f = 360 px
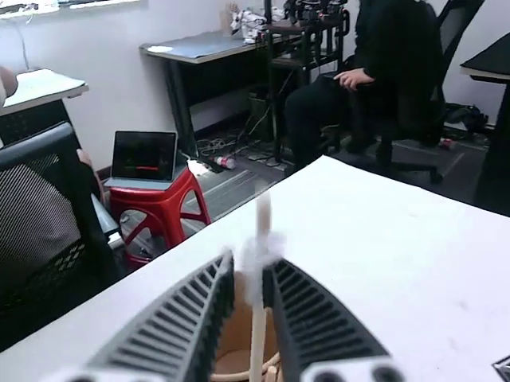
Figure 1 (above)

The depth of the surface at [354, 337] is 8.6 cm.
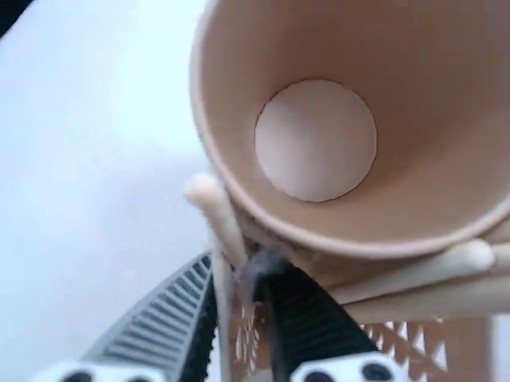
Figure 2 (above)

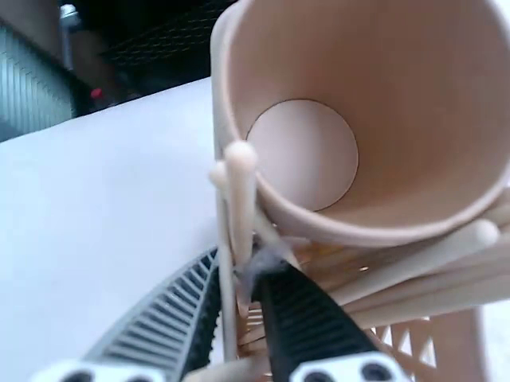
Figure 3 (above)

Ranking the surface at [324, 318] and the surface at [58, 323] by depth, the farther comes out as the surface at [58, 323].
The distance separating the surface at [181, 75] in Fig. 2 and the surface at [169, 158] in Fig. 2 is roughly 6.9 cm.
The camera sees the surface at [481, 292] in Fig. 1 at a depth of 46.0 cm.
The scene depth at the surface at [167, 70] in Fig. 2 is 29.5 cm.
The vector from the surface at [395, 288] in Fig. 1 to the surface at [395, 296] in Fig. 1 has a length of 1.3 cm.
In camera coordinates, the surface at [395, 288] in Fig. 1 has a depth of 47.2 cm.
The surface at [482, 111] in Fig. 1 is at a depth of 210.9 cm.
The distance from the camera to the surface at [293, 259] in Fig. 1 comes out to 51.6 cm.
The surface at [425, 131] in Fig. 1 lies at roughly 153.0 cm from the camera.
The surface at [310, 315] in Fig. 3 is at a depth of 11.5 cm.
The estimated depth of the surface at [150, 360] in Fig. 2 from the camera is 10.0 cm.
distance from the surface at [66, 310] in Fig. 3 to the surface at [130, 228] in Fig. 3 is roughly 9.5 cm
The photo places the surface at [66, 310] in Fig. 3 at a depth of 34.1 cm.
